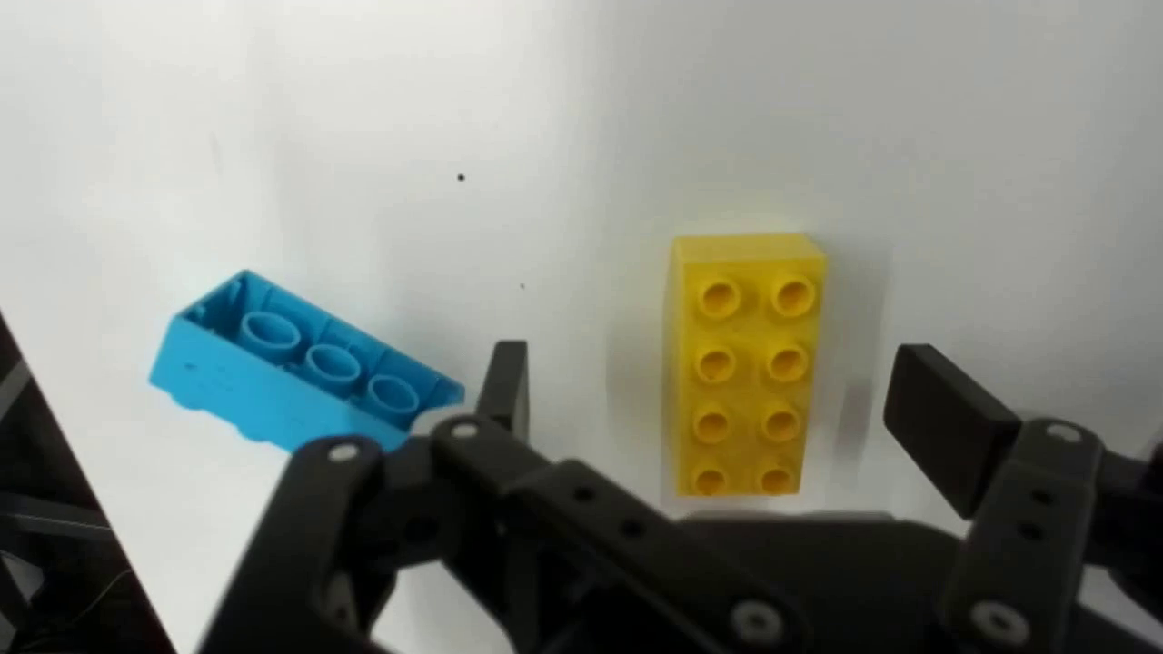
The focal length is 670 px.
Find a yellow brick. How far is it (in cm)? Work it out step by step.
Location: (748, 372)
Endpoints: (741, 496), (749, 235)
Apparent size = √((749 - 741)² + (496 - 235)²) = 261 px
Actual size ≈ 6.6 cm
Depth = focal length × actual size / apparent size = 670 × 6.6 / 261 = 16.9 cm
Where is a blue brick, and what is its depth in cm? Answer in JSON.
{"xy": [273, 386], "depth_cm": 14.9}
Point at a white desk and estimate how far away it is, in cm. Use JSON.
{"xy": [572, 228], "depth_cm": 16.5}
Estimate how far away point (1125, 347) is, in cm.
17.2
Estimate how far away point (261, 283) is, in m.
0.17
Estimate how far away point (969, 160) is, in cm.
15.5
